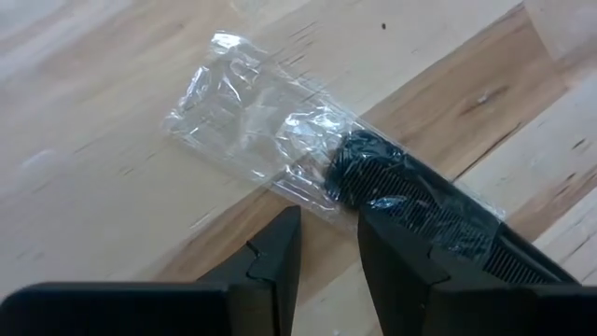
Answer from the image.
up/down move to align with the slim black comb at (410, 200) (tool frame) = 0.010 m up
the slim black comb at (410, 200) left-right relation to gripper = Right
